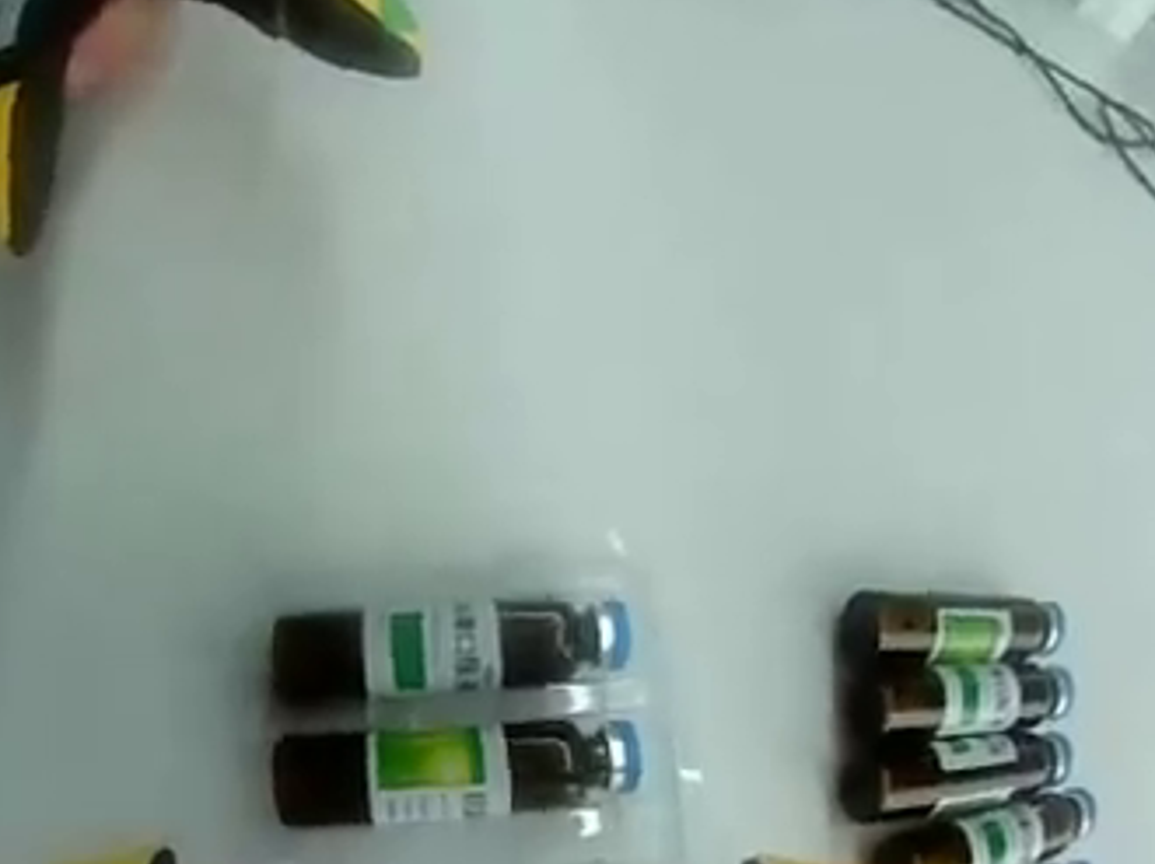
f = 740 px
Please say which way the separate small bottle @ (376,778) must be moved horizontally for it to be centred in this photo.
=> right
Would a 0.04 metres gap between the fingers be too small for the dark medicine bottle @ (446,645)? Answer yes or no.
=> no
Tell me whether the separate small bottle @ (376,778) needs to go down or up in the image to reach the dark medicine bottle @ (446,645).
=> up
